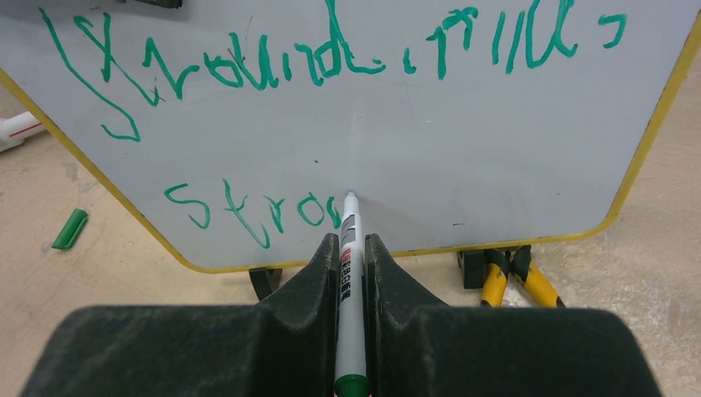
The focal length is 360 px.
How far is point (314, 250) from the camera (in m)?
0.234
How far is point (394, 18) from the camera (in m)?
0.133
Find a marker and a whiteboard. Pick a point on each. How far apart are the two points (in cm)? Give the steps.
Marker: at (349, 324), depth ≈ 10.1 cm
Whiteboard: at (463, 109), depth ≈ 15.7 cm
Offset in the image plane ≈ 9.0 cm
Depth offset = 15.7 - 10.1 = 5.6 cm
Straight-line distance = sqrt(offset in the image plane^2 + depth offset^2) = sqrt(9.0^2 + 5.6^2) = 10.6 cm
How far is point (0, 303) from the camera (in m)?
0.330
